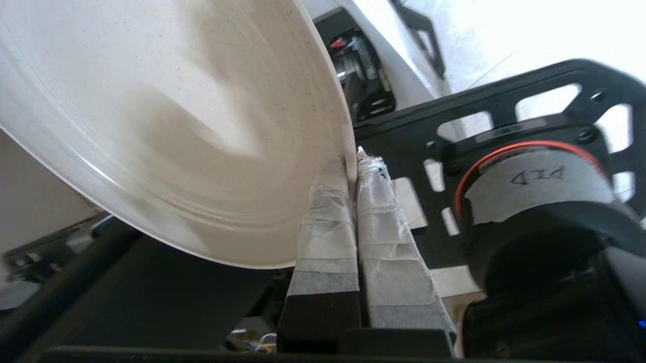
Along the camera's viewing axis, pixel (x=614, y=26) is 0.830 m out.
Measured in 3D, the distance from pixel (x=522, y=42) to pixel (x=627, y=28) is 0.232 m.
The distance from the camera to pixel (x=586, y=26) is 0.844 m.
